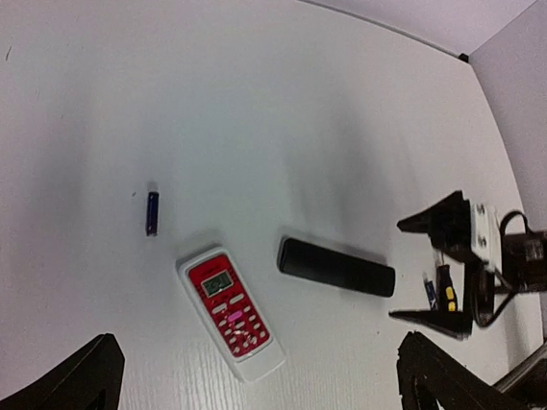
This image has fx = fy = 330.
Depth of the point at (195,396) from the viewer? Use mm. 272 mm
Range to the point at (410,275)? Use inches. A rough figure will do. 16 in
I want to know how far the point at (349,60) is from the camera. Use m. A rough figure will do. 0.49 m
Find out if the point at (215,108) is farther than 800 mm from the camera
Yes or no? no
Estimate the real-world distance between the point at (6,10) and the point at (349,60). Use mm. 544 mm
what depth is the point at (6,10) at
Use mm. 295 mm
